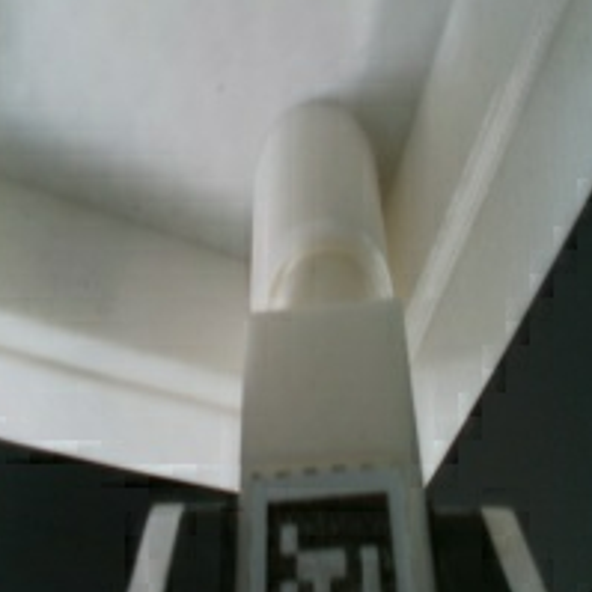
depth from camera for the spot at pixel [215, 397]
roughly 12.4cm
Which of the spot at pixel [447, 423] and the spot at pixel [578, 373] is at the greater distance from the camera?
the spot at pixel [578, 373]
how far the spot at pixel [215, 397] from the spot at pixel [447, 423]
roughly 6.4cm
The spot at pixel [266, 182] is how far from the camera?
roughly 11.7cm
